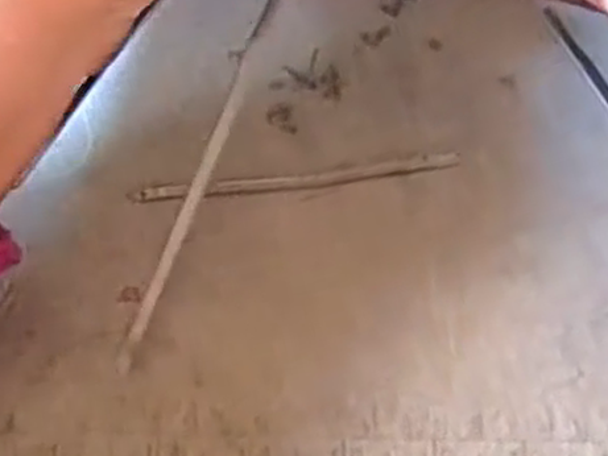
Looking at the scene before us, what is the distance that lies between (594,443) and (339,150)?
11.0 centimetres

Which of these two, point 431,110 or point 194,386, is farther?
point 431,110

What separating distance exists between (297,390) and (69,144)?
10.1 cm

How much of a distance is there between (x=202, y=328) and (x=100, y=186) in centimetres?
5.3

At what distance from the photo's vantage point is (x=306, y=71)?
0.984ft

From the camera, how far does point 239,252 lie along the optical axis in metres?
0.283

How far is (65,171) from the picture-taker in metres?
0.289

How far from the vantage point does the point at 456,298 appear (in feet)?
0.928

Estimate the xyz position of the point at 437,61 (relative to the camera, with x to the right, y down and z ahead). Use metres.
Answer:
(0.042, -0.053, 0.305)

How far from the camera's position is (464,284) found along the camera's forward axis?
284 mm

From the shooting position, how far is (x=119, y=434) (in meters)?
0.265

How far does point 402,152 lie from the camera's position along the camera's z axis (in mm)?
293

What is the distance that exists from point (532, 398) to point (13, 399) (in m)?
0.145

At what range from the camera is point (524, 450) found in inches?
10.77

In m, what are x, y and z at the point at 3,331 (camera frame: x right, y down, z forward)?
(-0.085, 0.029, 0.272)

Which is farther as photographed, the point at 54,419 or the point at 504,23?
the point at 504,23

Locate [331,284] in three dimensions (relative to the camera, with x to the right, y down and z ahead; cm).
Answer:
(0.8, 1.6, 28.2)

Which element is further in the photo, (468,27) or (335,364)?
(468,27)

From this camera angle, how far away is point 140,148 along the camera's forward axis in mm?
290

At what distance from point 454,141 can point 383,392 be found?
0.079m

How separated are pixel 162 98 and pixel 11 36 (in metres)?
0.100
